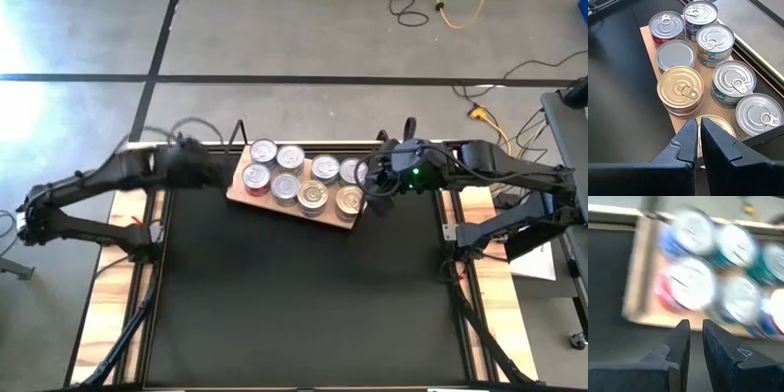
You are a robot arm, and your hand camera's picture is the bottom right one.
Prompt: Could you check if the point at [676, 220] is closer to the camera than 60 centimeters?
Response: Yes

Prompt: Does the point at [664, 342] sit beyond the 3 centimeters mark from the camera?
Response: Yes

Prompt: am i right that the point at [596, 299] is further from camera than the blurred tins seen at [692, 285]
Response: Yes

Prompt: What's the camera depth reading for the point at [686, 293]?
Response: About 25.4 centimeters.

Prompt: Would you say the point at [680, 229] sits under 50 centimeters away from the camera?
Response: Yes

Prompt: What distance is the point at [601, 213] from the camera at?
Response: 32.1 centimeters or so.

